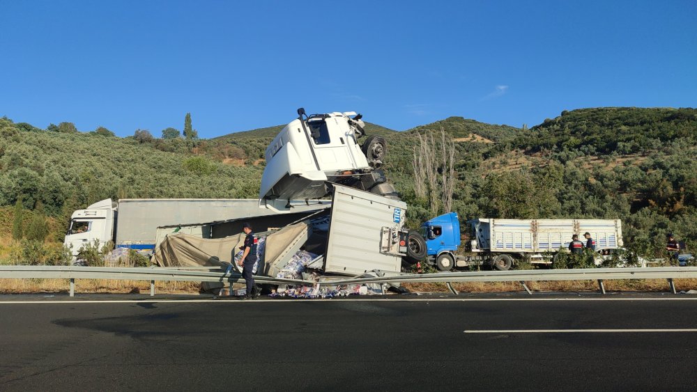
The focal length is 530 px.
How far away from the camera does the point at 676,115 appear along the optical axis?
174 ft

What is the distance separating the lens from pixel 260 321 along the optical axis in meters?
8.12

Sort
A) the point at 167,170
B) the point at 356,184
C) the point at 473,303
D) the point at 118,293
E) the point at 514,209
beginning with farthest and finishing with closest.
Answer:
the point at 167,170, the point at 514,209, the point at 356,184, the point at 118,293, the point at 473,303

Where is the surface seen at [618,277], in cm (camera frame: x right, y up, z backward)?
(550, -166, -1082)

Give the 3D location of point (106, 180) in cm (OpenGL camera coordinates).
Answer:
(-1902, 121, -4184)

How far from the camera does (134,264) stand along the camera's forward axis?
1662cm

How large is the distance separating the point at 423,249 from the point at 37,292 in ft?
31.7

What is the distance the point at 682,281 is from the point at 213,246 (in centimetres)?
1184

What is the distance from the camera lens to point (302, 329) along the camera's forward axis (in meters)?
7.47

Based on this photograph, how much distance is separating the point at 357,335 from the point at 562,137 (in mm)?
53860

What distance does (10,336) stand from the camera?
22.9 feet

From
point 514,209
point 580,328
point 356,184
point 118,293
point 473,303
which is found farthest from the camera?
point 514,209

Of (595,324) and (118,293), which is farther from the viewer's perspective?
(118,293)

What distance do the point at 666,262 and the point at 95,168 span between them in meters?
44.1

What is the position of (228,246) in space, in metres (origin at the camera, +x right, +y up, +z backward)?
(-3.29, -1.39, -14.53)

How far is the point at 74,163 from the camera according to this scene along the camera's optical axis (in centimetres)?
4703

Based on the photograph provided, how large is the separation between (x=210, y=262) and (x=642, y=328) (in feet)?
35.3

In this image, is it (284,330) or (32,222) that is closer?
(284,330)

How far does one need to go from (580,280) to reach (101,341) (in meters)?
9.81

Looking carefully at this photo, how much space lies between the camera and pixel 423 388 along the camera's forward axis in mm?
4898

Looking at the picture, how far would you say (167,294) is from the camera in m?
12.0

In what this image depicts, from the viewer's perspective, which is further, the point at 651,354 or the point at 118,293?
the point at 118,293

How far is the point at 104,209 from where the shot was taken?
77.9 feet
